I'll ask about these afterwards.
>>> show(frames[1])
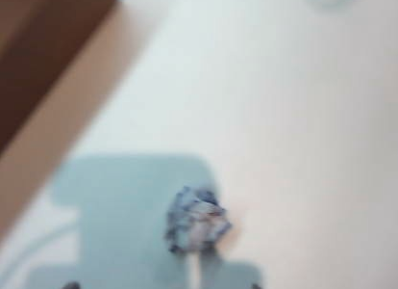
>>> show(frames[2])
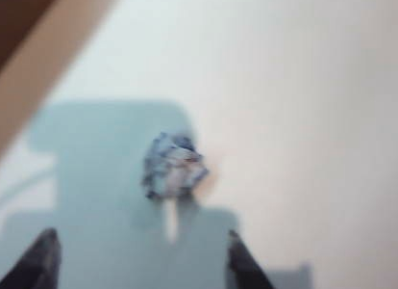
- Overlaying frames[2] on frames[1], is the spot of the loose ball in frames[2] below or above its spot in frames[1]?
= above
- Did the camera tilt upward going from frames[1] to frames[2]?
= no
